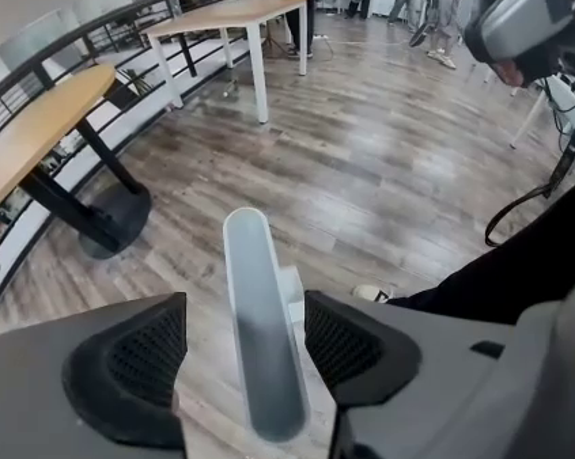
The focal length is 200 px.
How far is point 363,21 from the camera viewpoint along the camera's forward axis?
311.2cm

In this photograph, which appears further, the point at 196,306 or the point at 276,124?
the point at 276,124

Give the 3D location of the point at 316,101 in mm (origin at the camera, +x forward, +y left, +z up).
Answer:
(1518, -273, 1049)

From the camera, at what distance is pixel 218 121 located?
1.395 m

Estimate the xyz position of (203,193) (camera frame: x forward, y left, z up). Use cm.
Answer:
(110.5, 48.4, 20.2)

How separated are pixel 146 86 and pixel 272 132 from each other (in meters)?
1.925

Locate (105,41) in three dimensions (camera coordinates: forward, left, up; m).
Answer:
(2.600, 4.557, 4.798)

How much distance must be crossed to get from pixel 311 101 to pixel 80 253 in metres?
2.044

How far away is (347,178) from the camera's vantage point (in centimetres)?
117.1

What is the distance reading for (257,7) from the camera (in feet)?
2.755

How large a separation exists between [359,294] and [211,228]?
2.486ft

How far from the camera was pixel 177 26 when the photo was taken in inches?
31.83

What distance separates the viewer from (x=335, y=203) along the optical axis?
109.9cm

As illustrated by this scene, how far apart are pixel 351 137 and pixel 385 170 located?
0.330 metres

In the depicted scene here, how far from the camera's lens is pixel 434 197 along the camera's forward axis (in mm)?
1123

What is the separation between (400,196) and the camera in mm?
1125

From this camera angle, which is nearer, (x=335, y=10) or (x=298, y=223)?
(x=298, y=223)

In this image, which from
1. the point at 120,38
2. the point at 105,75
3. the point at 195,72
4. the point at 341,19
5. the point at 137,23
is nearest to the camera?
the point at 105,75

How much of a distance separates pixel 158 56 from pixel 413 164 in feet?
6.623

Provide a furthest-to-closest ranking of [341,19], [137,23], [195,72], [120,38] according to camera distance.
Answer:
1. [341,19]
2. [137,23]
3. [195,72]
4. [120,38]

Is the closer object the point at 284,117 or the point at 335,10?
the point at 284,117

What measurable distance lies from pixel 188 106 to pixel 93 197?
1.151 m

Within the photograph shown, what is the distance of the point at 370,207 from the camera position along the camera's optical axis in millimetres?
1093
